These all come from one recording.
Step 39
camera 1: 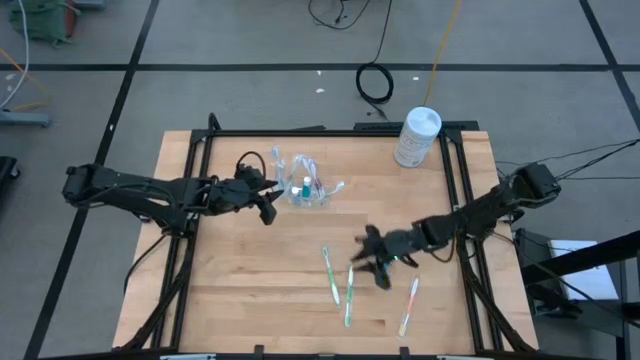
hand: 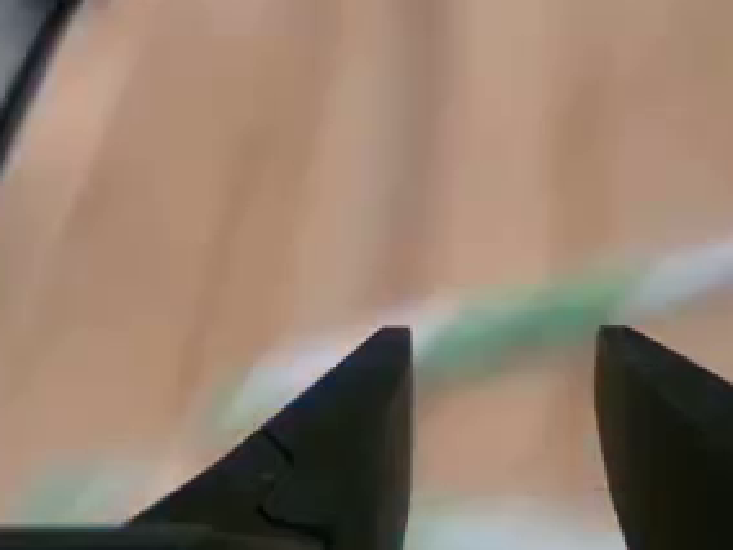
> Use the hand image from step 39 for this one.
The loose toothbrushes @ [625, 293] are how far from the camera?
In camera coordinates, the loose toothbrushes @ [625, 293] have a depth of 21.1 cm.
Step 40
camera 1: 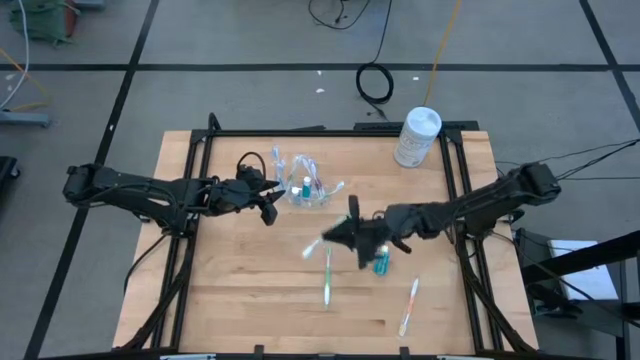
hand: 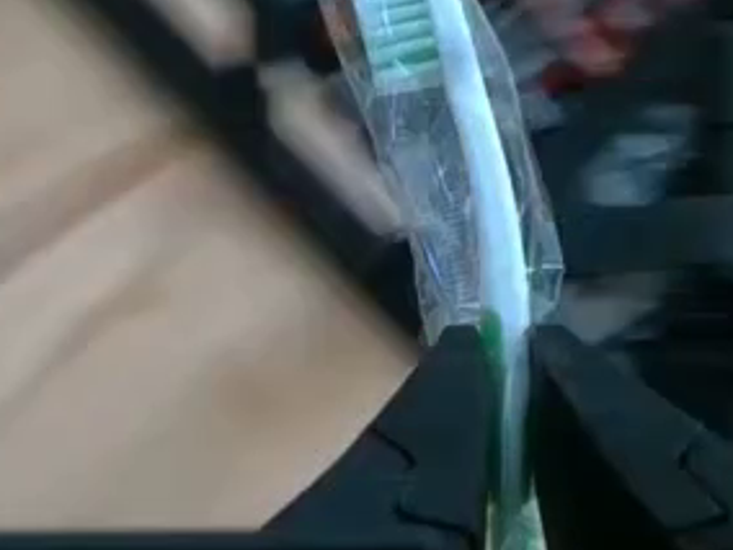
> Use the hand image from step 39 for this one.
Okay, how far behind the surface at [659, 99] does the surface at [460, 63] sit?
The distance from the camera to the surface at [460, 63] exceeds that to the surface at [659, 99] by 3.8 cm.
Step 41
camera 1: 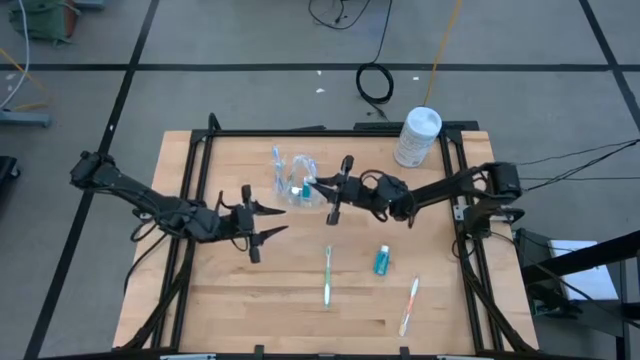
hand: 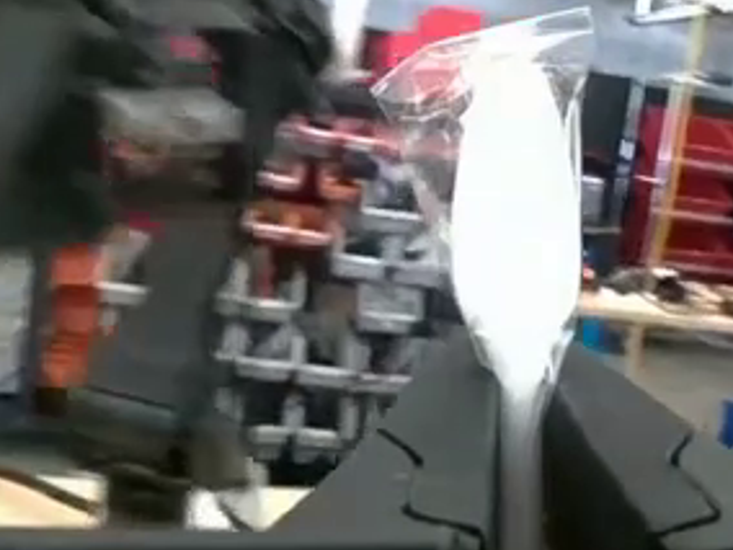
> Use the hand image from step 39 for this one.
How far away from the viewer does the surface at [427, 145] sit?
The camera's distance to the surface at [427, 145] comes out to 26.3 cm.
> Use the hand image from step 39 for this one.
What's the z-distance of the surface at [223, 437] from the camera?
In camera coordinates, the surface at [223, 437] has a depth of 23.4 cm.
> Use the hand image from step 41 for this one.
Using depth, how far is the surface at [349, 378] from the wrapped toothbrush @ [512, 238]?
Between the surface at [349, 378] and the wrapped toothbrush @ [512, 238], the distance is 207.0 cm.
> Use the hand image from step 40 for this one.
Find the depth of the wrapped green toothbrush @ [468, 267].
The distance between the lens and the wrapped green toothbrush @ [468, 267] is 10.9 cm.
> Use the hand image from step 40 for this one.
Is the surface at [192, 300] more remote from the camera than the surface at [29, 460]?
yes
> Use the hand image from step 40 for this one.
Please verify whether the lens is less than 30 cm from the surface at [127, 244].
no
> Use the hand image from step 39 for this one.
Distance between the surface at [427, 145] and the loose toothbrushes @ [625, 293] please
The distance from the surface at [427, 145] to the loose toothbrushes @ [625, 293] is 8.4 cm.
